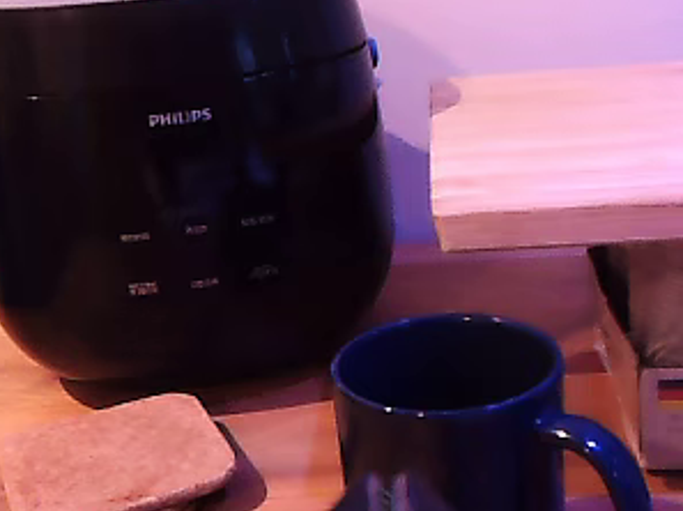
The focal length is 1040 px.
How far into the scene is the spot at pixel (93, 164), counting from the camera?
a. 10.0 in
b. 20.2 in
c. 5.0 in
b.
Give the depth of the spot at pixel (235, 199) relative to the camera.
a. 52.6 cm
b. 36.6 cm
a.
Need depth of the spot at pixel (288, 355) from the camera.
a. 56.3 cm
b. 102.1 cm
a.
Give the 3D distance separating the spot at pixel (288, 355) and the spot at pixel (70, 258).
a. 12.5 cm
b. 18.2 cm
a.
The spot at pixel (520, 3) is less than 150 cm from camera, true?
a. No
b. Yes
b.
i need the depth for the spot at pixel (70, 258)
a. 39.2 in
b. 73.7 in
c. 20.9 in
c.
